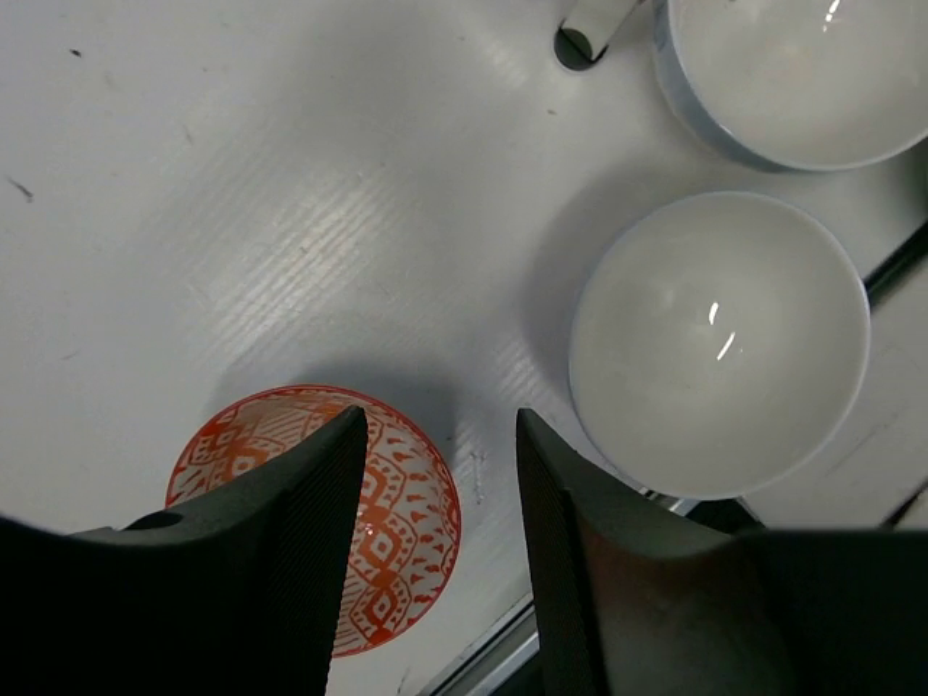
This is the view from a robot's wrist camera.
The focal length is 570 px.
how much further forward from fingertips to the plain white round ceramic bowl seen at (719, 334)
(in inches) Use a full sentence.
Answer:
Counting only the direction the gripper points, the plain white round ceramic bowl seen at (719, 334) is ahead of the jaw tips by 3.9 inches.
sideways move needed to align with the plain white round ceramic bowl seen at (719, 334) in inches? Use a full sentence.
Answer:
With respect to the gripper tips, the lateral displacement of the plain white round ceramic bowl seen at (719, 334) is 5.1 inches right.
